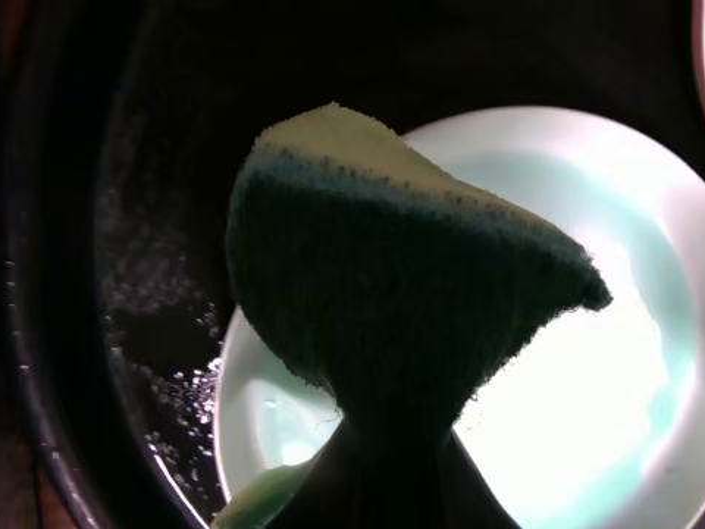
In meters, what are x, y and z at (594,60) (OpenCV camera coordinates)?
(0.079, -0.067, 0.150)

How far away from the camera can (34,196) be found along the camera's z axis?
131 millimetres

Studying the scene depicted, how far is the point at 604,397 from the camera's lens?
17.2 centimetres

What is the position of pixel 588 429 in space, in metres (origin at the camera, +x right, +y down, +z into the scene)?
(0.090, 0.063, 0.174)

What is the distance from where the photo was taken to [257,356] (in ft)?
0.500

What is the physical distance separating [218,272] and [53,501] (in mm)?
89

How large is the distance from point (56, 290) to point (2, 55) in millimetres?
60

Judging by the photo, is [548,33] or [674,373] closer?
[548,33]

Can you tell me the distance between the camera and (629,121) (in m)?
0.155

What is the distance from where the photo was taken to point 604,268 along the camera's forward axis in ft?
0.526

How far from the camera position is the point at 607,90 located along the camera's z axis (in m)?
0.152

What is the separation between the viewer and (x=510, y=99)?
0.490ft

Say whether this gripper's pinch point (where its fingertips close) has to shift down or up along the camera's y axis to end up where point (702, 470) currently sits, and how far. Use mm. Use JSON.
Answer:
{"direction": "down", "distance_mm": 49}

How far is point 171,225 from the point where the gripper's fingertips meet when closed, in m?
0.089

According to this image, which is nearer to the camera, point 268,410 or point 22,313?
point 22,313

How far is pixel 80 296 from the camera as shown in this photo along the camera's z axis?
141 millimetres

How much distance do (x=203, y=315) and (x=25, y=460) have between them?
0.206 feet

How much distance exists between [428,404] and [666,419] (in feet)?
0.498

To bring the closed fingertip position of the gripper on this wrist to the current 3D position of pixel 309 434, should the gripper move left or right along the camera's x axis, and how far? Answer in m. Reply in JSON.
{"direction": "left", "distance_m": 0.021}

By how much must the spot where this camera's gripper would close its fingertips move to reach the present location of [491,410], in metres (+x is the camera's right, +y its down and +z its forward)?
(0.042, 0.018, 0.071)

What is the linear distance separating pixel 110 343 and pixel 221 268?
39 mm

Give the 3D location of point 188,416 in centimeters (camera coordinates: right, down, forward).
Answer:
(-5.1, 4.8, 15.5)

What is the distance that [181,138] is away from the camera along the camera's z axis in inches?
5.48

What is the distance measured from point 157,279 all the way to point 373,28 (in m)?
0.098

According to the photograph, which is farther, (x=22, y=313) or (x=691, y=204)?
(x=691, y=204)
